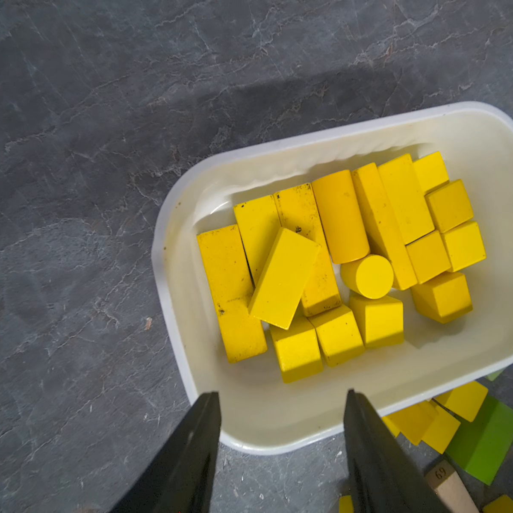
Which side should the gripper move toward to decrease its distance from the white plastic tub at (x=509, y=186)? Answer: right
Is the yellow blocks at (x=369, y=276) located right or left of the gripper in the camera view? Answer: right
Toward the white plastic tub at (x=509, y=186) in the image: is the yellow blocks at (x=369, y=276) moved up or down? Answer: up
